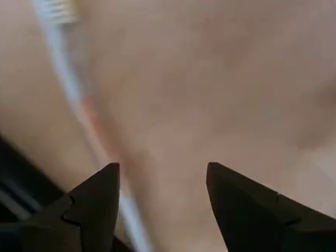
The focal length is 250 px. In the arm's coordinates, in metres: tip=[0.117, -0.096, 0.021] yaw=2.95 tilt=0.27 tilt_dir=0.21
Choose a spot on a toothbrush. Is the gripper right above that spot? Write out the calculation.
Toothbrush: at (83, 109)
Going straight down, the gripper lands at: (171, 138)
Offset right in the image: about -0.051 m
Offset up in the image: about 0.011 m
Image right, in the arm's axes = (cos(yaw), sin(yaw)) = (cos(2.95), sin(2.95)) = (-0.982, 0.190)
Image up, in the arm's axes = (-sin(yaw), cos(yaw)) = (-0.190, -0.982)
Move = offset right * image right + offset up * image up = -0.051 * (-0.982, 0.190) + 0.011 * (-0.190, -0.982) = (0.048, -0.020) m
Target = tip + move = (0.117, -0.096) + (0.048, -0.020) = (0.165, -0.116) m
Length of the move = sqrt(0.048^2 + (-0.020)^2) = 0.052 m
Lined up (within 0.02 m)? 0.052 >= 0.02, so no
